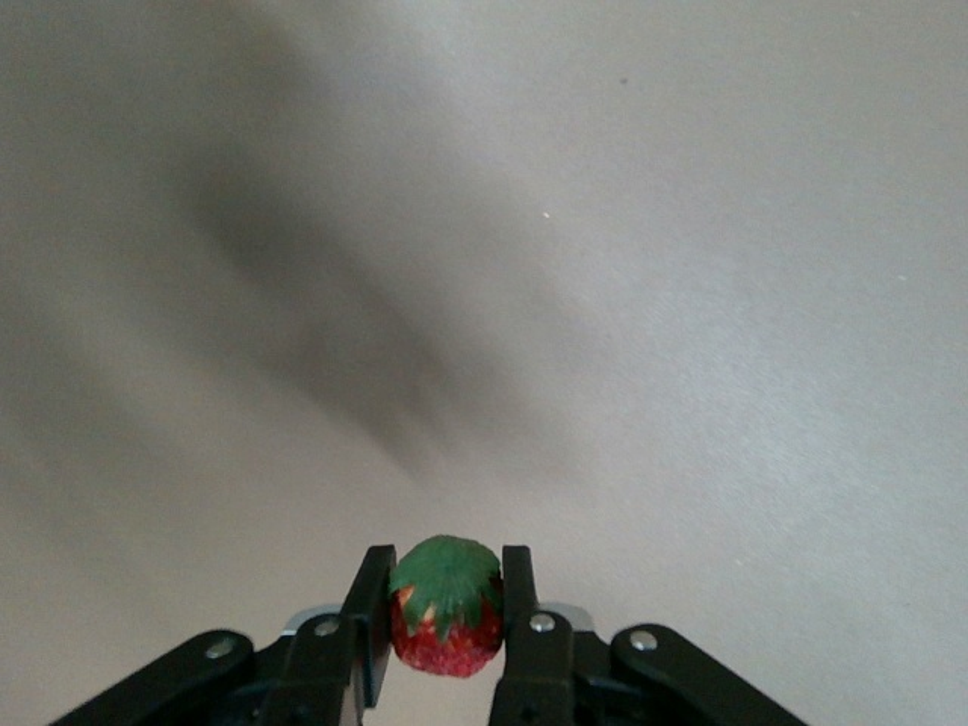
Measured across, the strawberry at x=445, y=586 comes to 2.6 cm.
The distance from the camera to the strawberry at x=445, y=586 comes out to 13.3 cm.
